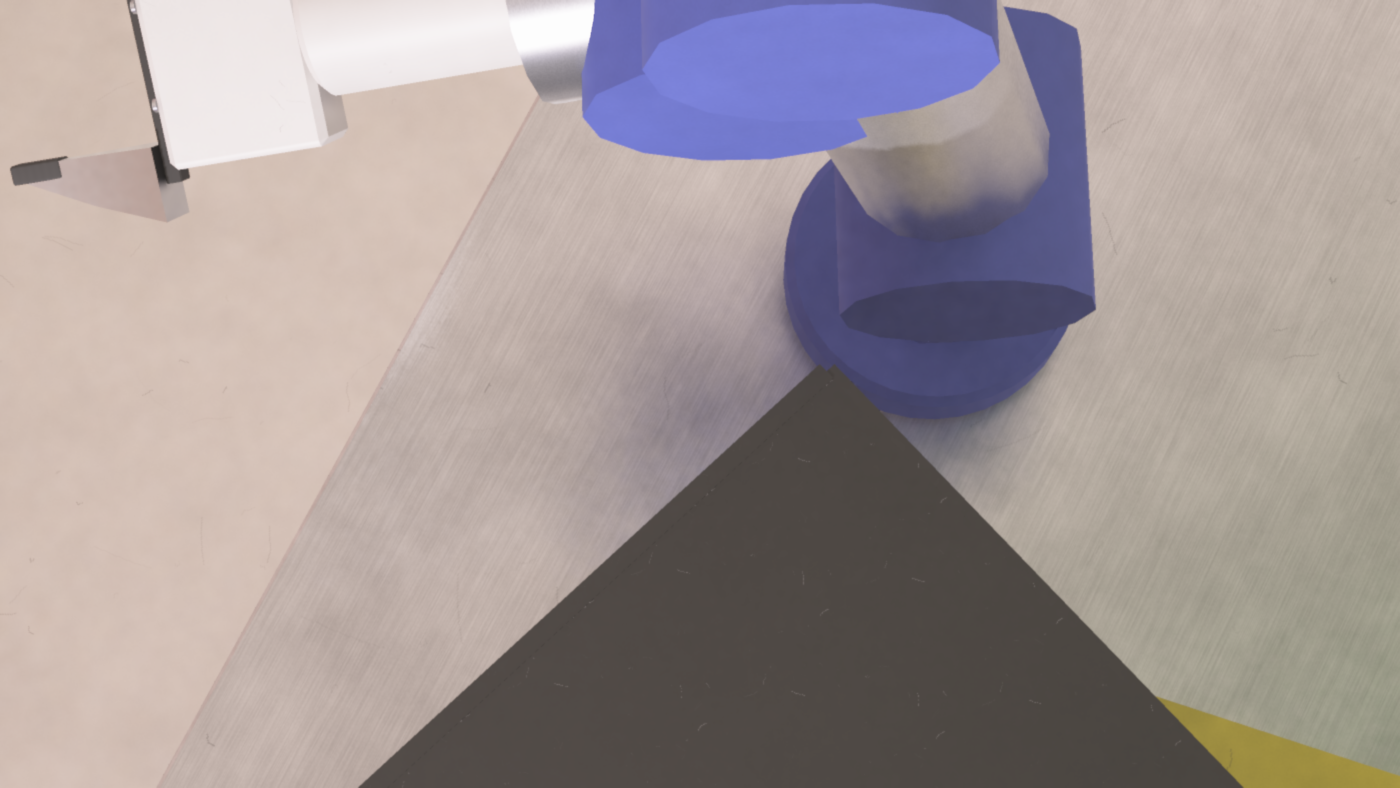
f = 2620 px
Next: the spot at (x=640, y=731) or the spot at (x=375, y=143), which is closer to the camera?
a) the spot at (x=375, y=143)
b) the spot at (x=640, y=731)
b
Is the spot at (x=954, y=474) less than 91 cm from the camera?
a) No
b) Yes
a
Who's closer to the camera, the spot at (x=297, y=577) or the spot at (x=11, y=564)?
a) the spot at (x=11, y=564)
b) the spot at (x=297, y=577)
b
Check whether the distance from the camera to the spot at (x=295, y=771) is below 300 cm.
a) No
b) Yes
b
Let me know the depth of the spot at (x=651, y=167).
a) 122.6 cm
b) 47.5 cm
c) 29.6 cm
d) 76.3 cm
a
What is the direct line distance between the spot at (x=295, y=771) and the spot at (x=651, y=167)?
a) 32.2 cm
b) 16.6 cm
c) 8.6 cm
a
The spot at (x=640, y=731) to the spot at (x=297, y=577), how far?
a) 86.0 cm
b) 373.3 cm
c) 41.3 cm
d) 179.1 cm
c
